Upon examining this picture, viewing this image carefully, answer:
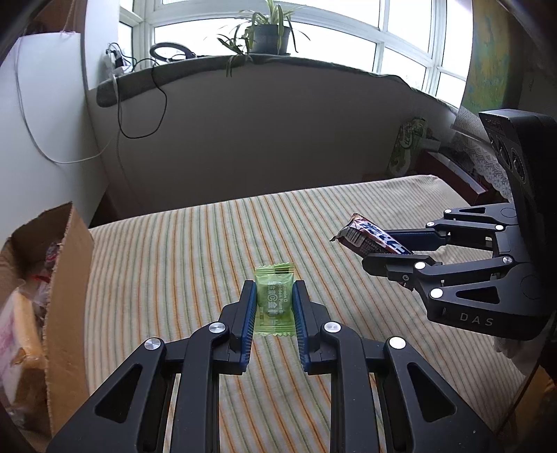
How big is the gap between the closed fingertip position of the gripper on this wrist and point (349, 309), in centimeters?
8.5

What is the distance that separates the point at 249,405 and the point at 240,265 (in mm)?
125

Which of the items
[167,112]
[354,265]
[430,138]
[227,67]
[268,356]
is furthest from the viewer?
[430,138]

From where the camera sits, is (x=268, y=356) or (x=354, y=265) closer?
(x=268, y=356)

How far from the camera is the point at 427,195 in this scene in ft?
1.018

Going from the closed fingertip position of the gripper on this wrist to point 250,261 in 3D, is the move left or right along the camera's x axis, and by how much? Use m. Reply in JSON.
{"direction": "left", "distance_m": 0.022}

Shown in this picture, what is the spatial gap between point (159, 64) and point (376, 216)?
610 mm

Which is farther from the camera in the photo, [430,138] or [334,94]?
[430,138]

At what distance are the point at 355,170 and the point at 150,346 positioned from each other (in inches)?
34.85

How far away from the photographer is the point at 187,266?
0.193m

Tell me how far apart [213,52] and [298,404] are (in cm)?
140.3

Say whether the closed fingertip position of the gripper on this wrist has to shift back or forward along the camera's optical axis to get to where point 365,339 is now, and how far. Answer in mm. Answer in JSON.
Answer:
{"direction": "back", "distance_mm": 60}

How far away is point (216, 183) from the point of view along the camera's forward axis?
0.654 meters

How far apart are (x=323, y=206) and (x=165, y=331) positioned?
8.90 inches

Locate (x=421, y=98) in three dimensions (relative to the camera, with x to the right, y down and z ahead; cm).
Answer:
(62.8, -56.7, 61.4)

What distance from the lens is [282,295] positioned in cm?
11.6

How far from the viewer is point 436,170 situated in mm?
642

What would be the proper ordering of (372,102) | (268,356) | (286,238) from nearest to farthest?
(268,356) < (286,238) < (372,102)

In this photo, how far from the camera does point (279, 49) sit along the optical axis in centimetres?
44.0

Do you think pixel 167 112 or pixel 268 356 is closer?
pixel 268 356

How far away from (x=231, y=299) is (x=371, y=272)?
0.116 m

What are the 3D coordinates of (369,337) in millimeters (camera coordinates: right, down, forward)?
(80, 89, 151)

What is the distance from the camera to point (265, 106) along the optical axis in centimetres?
53.3

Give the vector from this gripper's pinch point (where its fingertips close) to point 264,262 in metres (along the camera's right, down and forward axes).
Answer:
(-0.009, -0.005, 0.072)

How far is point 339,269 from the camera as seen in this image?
202 millimetres

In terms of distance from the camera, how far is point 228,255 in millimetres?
206

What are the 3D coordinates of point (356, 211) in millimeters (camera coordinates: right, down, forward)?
(108, -27, 266)
